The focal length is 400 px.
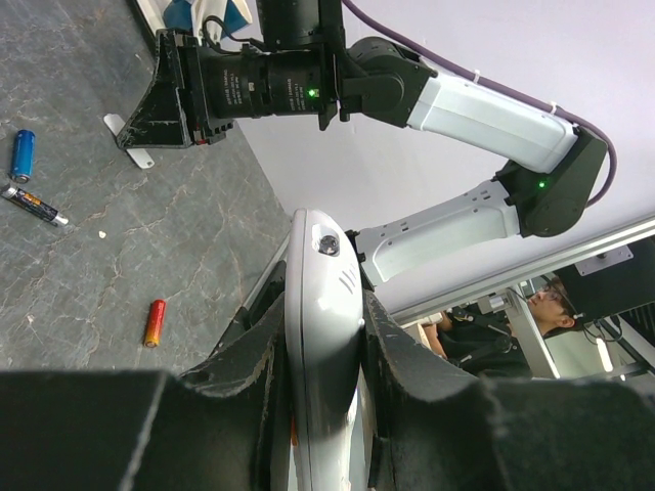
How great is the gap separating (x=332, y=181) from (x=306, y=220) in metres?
0.71

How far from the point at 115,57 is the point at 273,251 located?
34.3cm

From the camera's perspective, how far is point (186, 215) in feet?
1.51

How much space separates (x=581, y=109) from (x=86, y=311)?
81.9 cm

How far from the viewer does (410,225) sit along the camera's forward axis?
19.66 inches

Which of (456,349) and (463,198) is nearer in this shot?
(463,198)

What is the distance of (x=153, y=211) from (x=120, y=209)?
0.148ft

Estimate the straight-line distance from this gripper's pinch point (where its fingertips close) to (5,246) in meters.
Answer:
0.23

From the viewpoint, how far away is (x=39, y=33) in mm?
353

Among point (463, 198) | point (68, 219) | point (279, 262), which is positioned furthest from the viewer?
point (279, 262)

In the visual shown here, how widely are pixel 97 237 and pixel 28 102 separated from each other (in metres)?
0.12

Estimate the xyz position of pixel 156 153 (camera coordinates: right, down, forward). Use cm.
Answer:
(-20.1, -10.5, 45.1)

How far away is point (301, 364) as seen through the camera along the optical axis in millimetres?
95

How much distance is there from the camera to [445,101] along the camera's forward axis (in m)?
0.37

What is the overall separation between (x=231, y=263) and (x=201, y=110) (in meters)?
0.21

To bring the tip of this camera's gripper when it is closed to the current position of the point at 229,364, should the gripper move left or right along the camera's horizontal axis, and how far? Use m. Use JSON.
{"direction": "left", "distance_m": 0.019}

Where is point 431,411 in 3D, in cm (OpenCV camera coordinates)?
(1.1, 1.9, 4.6)

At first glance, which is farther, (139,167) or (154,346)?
(139,167)

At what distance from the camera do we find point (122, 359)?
0.30 m

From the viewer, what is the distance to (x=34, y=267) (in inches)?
10.38

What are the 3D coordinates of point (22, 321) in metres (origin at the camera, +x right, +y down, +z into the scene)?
(-0.190, 0.046, 0.242)

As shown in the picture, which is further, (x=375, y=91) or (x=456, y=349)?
(x=456, y=349)

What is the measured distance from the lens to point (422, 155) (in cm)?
77.9

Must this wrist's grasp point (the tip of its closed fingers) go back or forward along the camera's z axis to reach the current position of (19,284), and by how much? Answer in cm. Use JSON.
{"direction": "forward", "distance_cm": 10.1}

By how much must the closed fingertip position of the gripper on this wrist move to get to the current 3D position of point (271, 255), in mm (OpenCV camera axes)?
(-98, -5, 499)

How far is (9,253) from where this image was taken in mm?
252

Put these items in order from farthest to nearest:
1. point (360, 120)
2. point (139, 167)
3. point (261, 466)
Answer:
point (360, 120), point (139, 167), point (261, 466)
